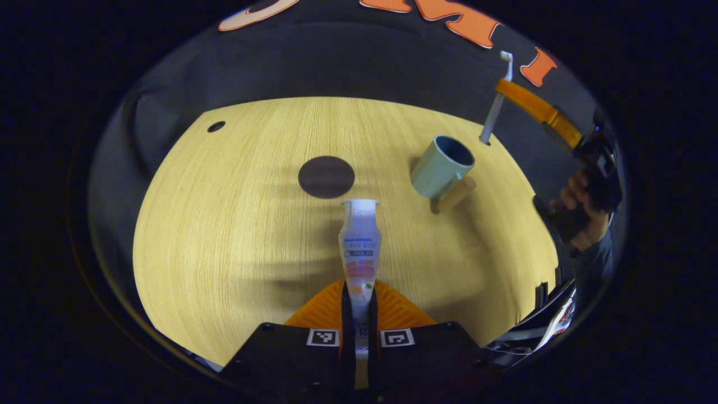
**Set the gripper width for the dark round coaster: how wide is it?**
about 8.9 cm

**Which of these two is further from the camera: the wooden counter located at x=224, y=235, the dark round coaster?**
the dark round coaster

